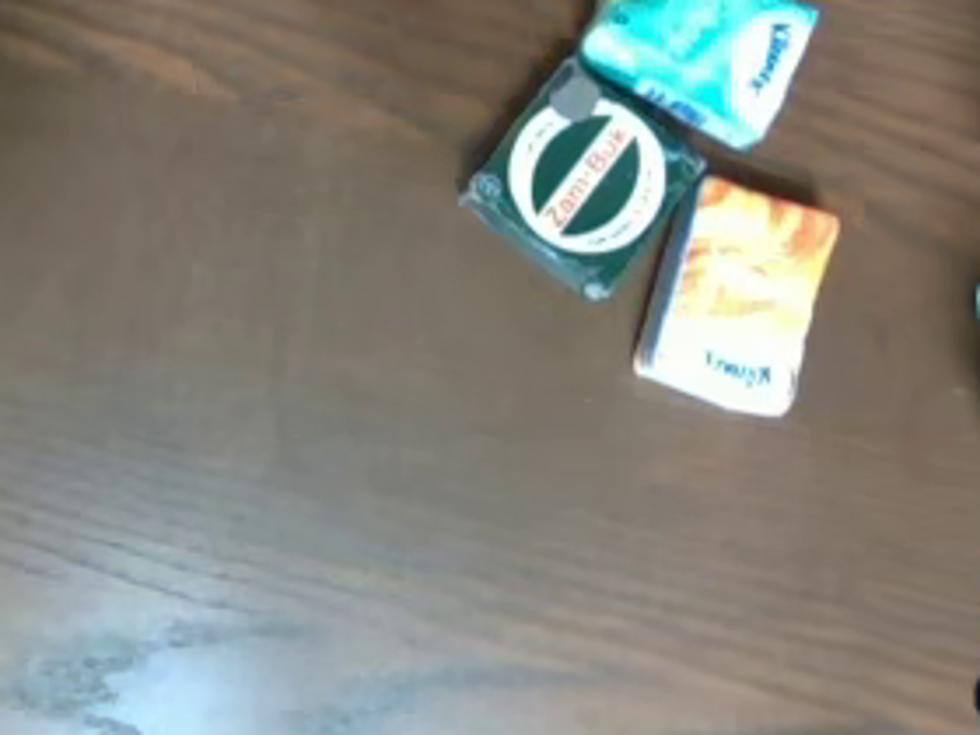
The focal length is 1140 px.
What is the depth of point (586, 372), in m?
0.42
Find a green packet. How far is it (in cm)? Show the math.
Location: (582, 183)
Endpoints: (527, 255), (638, 110)
Span in pixels = √((638 − 527)² + (255 − 110)²) = 183 px
True span ≈ 6.5 cm
Depth = focal length × true span / span in pixels = 1140 × 6.5 / 183 = 40.5 cm
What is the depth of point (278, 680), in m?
0.40
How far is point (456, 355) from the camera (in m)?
0.42
